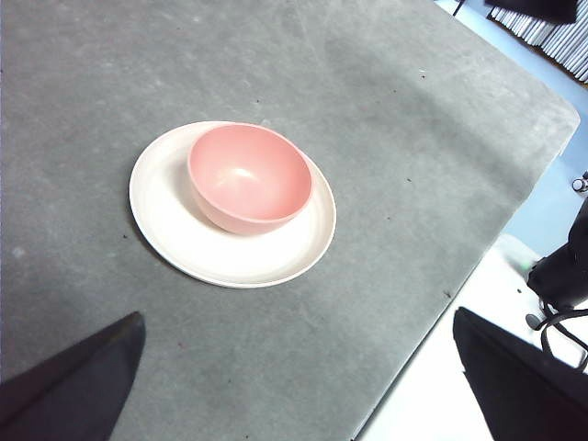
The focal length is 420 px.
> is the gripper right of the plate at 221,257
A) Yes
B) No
A
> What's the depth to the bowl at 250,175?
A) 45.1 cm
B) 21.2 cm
A
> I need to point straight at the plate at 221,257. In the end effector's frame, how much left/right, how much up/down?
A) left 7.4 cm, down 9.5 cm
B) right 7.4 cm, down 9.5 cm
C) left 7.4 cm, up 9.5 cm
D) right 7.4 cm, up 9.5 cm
A
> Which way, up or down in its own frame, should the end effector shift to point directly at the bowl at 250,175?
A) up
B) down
B
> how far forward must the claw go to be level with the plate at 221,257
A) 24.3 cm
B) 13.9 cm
A
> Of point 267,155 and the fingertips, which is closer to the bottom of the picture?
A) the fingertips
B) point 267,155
A
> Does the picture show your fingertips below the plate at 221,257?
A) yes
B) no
A
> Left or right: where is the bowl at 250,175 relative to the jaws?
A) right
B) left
B
